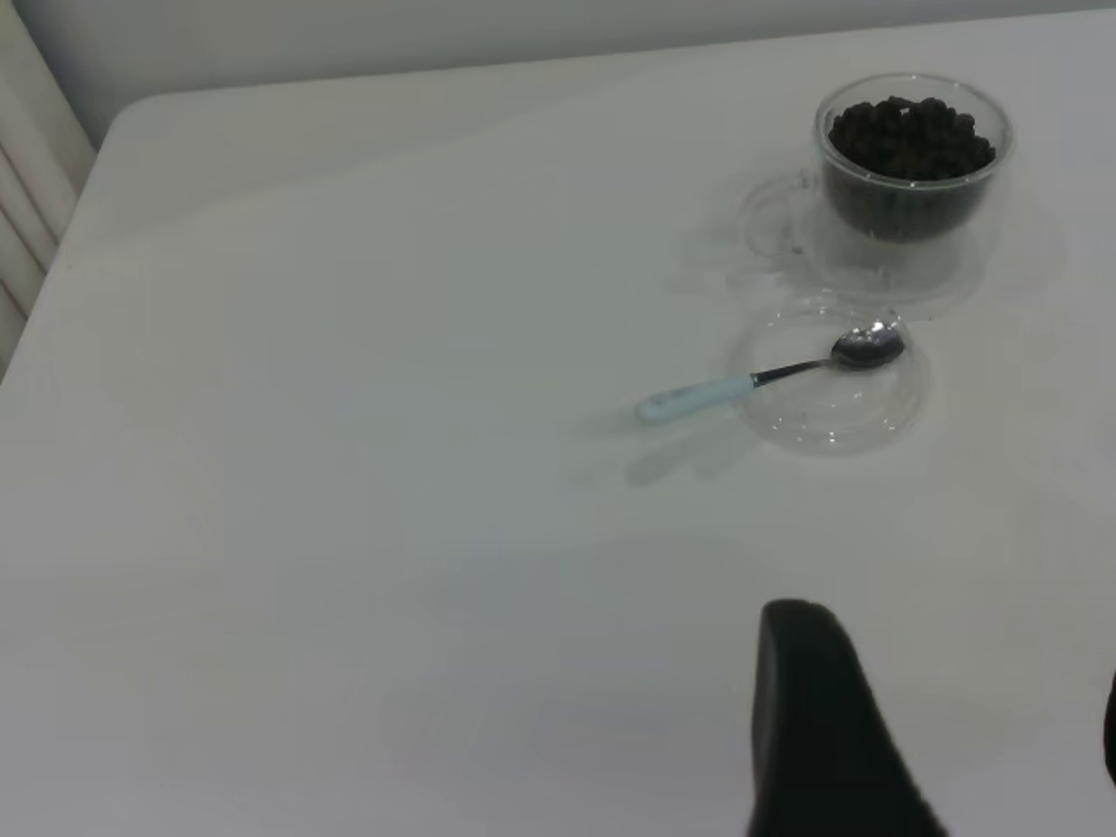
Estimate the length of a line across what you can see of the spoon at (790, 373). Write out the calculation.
Actual size ≈ 12.9 cm
Edge pixels: (642, 422), (900, 337)
Size in pixels = √((900 - 642)² + (422 - 337)²) = 272 px
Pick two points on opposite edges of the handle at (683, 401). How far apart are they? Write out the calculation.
Actual size ≈ 5.7 cm
Edge pixels: (638, 416), (752, 379)
Size in pixels = √((752 - 638)² + (416 - 379)²) = 120 px
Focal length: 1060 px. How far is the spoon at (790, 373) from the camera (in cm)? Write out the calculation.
Depth = focal length · actual size / size in pixels = 1060 · 12.9 / 272 = 50.3 cm
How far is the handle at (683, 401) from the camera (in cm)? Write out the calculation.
Depth = focal length · actual size / size in pixels = 1060 · 5.7 / 120 = 50.4 cm
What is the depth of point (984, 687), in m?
0.40
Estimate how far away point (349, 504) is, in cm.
47.0
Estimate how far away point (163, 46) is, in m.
0.67
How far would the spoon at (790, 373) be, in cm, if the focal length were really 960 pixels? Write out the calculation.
Depth = focal length · actual size / size in pixels = 960 · 12.9 / 272 = 45.5 cm
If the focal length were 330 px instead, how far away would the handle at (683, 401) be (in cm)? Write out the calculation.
Depth = focal length · actual size / size in pixels = 330 · 5.7 / 120 = 15.7 cm
